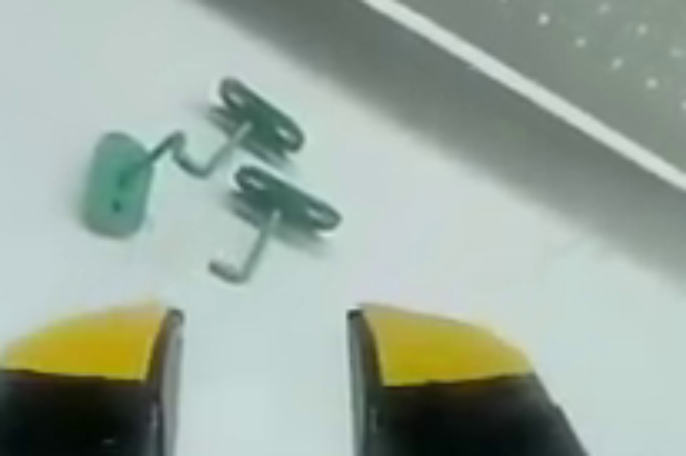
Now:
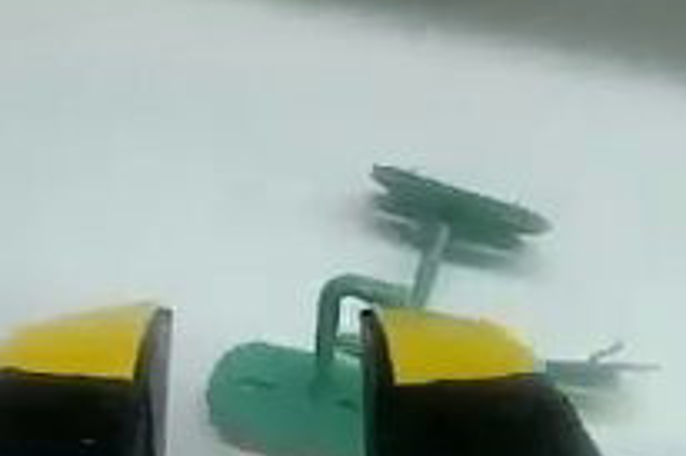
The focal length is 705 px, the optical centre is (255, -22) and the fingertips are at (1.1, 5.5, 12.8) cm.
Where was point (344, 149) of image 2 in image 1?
[232, 140]
